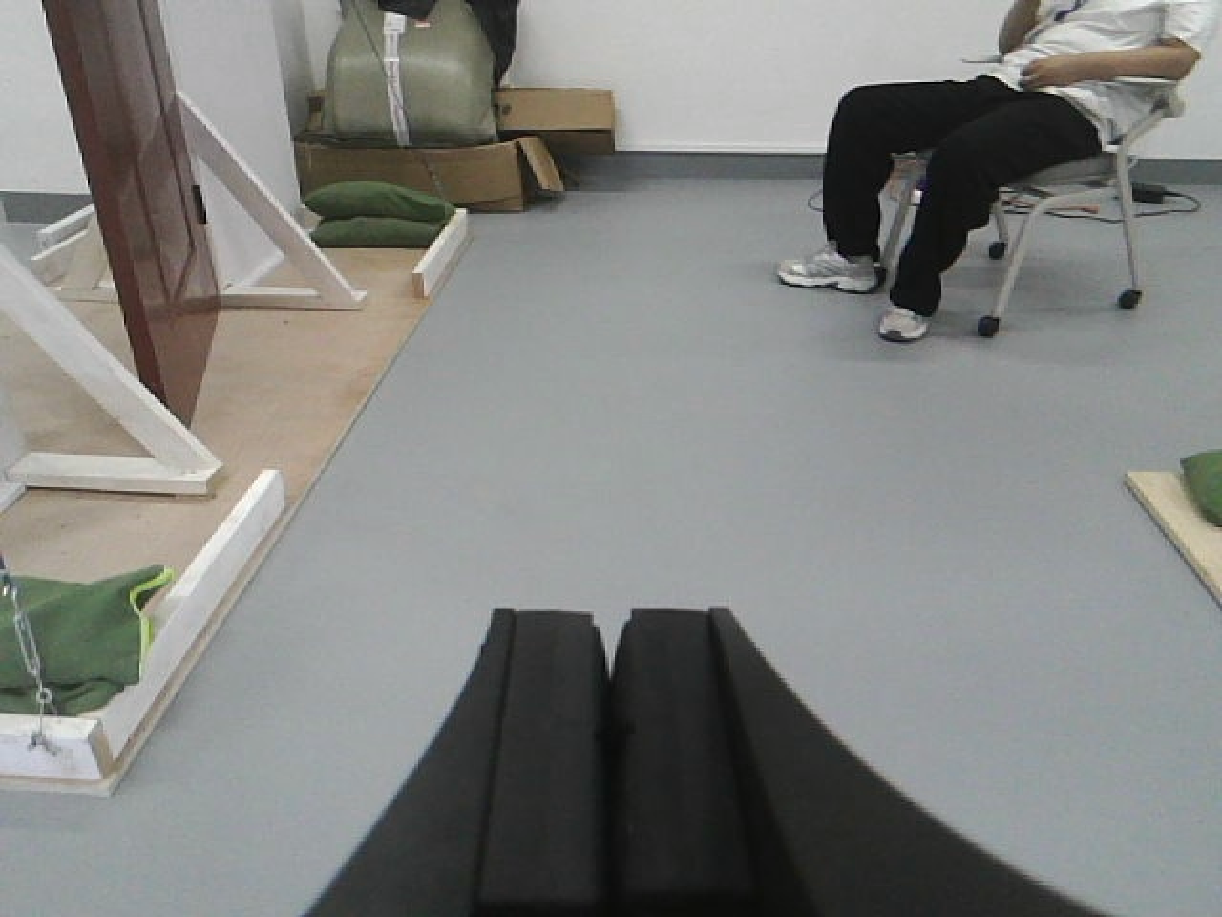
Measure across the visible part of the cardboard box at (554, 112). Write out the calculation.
Real span ≈ 24.0 cm
Endpoints: (554, 88), (554, 153)
Apparent span = 153 − 88 = 65 px
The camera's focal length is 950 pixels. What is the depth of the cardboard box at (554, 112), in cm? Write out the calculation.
Distance = focal length × real span / apparent span = 950 × 24.0 / 65 = 350.8 cm
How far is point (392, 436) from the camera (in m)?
2.04
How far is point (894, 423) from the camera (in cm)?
210.0
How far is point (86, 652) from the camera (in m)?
1.23
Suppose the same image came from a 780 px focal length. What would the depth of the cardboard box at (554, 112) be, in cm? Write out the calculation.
Distance = focal length × real span / apparent span = 780 × 24.0 / 65 = 288.0 cm
